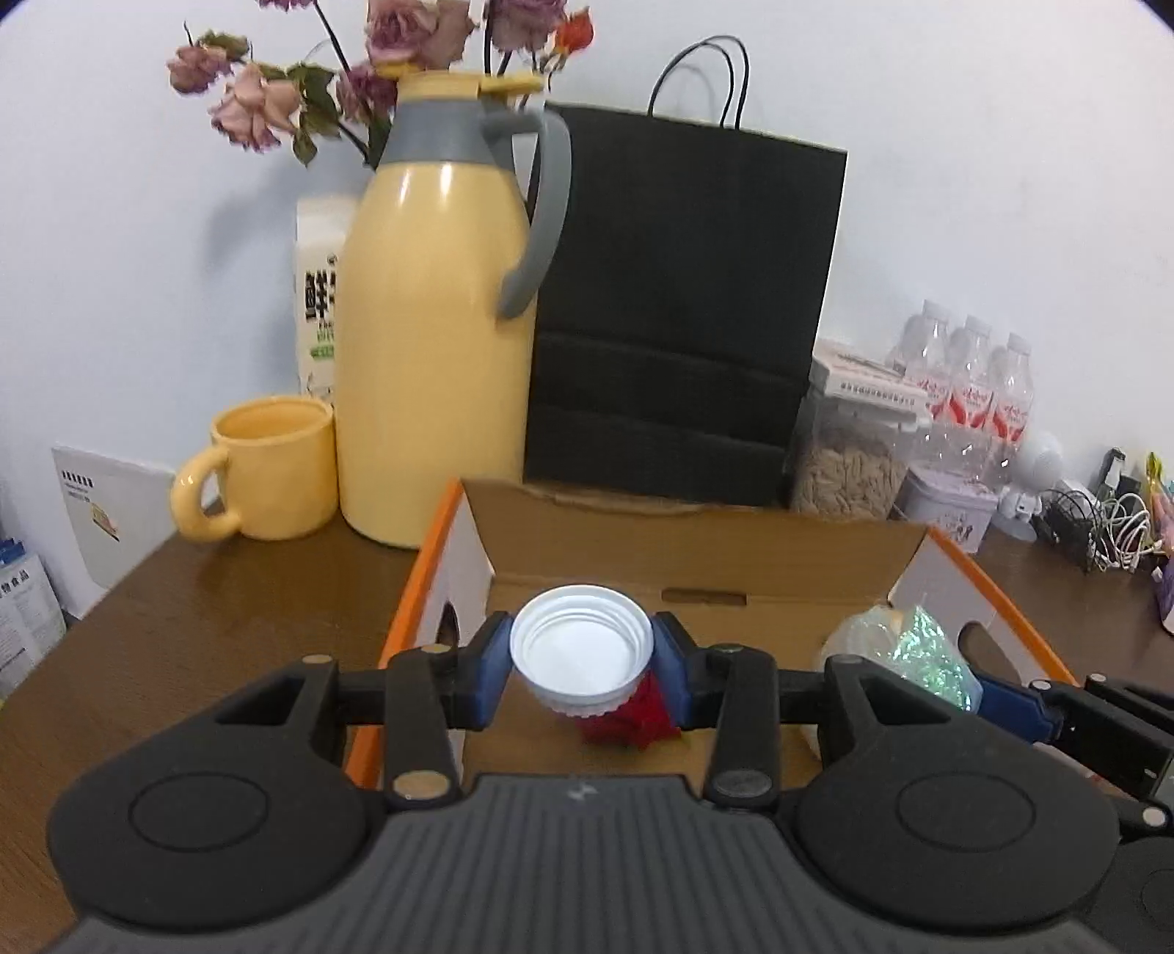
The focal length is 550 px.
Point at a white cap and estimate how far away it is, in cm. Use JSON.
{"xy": [582, 650], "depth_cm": 13.7}
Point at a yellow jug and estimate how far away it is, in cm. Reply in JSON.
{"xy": [434, 346], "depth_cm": 30.8}
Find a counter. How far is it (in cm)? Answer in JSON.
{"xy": [221, 624], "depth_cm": 26.4}
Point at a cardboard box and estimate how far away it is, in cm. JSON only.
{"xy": [705, 547], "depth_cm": 33.6}
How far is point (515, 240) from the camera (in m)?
0.305
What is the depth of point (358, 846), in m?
0.047
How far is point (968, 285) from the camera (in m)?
0.469
